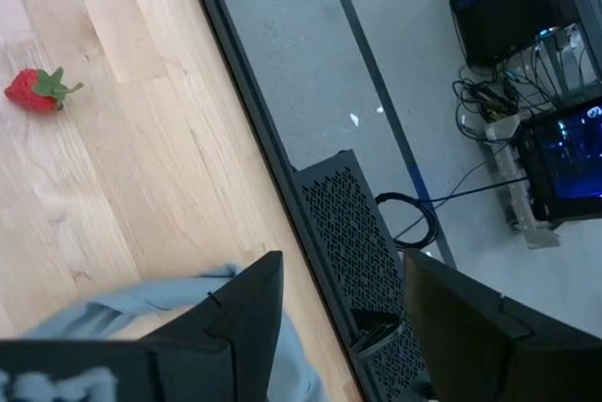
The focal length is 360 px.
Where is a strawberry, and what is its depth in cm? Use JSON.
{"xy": [36, 91], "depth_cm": 28.2}
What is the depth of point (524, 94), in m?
2.182
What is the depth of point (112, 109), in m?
0.334
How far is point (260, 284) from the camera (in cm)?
8.0
